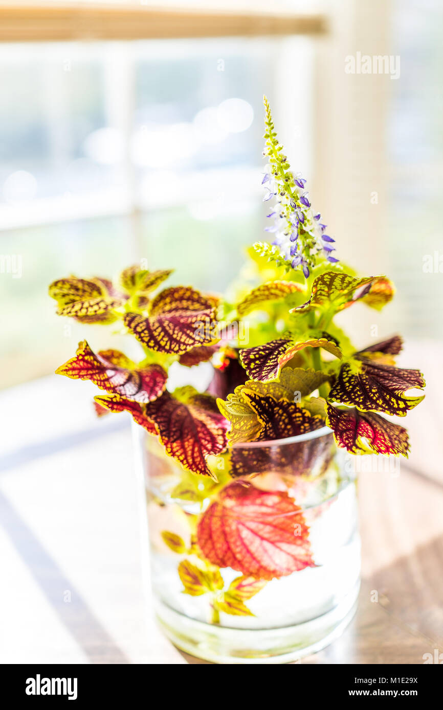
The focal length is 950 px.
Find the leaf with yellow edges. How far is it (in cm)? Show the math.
Pixel: (115, 374)
Edges: (68, 360), (165, 387)
Size in the image = sqrt((165 - 68)**2 + (387 - 360)**2) = 101 px
True size ~ 5.3 cm
Depth = focal length * true size / size in the image = 950 * 5.3 / 101 = 49.9 cm
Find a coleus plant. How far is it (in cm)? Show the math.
Pixel: (248, 386)
Edges: (234, 613), (266, 102)
Size in the image = sqrt((266 - 234)**2 + (613 - 102)**2) = 512 px
True size ~ 27.8 cm
Depth = focal length * true size / size in the image = 950 * 27.8 / 512 = 51.6 cm
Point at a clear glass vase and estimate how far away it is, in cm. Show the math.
Pixel: (252, 549)
Edges: (248, 444), (259, 662)
Size in the image = sqrt((259 - 248)**2 + (662 - 444)**2) = 218 px
True size ~ 12.3 cm
Depth = focal length * true size / size in the image = 950 * 12.3 / 218 = 53.6 cm
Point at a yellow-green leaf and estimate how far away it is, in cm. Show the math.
Pixel: (266, 294)
Edges: (237, 307), (297, 283)
Size in the image = sqrt((297 - 237)**2 + (307 - 283)**2) = 65 px
True size ~ 3.6 cm
Depth = focal length * true size / size in the image = 950 * 3.6 / 65 = 52.6 cm
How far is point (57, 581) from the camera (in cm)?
63.7
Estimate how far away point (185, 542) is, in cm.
54.7
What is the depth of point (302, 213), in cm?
47.9
